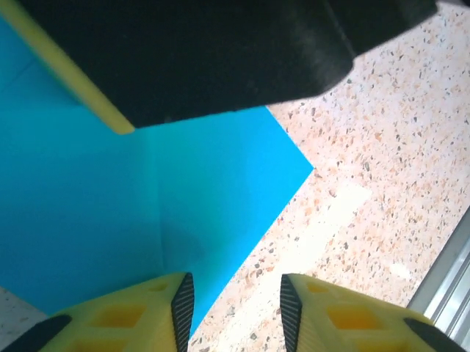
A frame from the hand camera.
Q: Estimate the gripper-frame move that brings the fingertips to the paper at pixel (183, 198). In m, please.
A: Move 0.02 meters left, 0.02 meters up and 0.02 meters forward.
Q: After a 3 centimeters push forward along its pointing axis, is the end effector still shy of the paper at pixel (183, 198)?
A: No.
